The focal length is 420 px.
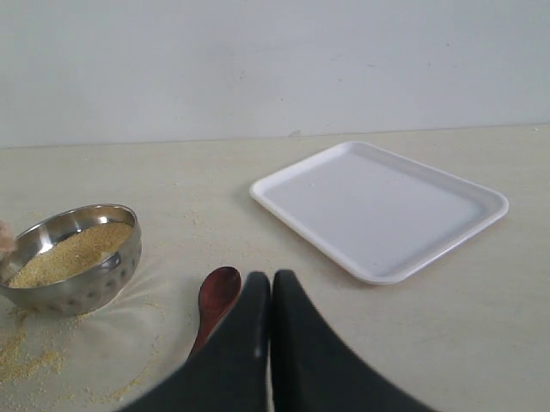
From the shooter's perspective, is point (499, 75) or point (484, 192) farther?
point (499, 75)

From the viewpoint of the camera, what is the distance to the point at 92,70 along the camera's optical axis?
2.463 ft

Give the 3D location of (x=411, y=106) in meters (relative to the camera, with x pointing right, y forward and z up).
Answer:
(0.206, 0.633, 0.121)

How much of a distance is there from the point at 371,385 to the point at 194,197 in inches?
21.13

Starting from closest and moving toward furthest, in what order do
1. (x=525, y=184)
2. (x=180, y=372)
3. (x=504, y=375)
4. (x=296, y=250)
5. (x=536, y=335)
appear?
(x=180, y=372) → (x=504, y=375) → (x=536, y=335) → (x=296, y=250) → (x=525, y=184)

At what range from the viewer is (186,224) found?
1.748 feet

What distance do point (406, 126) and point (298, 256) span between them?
0.322 meters

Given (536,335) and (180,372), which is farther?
(536,335)

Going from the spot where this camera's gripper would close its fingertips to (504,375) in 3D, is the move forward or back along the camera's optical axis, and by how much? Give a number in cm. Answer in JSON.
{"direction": "forward", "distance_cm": 17.5}

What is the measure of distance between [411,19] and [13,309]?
58.9 centimetres

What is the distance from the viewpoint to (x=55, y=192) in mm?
683

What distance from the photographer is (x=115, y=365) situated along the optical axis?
362mm

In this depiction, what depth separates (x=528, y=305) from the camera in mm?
341

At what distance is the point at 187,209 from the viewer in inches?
22.19

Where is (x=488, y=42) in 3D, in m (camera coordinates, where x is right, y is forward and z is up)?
(0.281, 0.558, 0.190)

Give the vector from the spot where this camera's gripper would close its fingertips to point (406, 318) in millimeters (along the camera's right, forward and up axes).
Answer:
(110, 230, -76)

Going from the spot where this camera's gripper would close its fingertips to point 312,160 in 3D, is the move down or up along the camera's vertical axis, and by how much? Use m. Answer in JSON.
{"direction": "up", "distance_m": 0.072}

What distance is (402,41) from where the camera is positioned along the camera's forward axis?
58.7cm

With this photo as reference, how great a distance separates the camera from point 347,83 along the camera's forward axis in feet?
2.104

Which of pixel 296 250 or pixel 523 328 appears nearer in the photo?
pixel 523 328

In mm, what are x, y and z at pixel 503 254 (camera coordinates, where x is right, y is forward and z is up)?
(212, 394, -61)

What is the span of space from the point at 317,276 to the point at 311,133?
0.342m

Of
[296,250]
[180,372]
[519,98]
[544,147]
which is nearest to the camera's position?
[180,372]

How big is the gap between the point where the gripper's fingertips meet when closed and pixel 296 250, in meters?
0.334

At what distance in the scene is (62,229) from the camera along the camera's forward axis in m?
0.475

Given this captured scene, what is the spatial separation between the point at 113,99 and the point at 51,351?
0.502 metres

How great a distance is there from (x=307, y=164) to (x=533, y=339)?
35.2cm
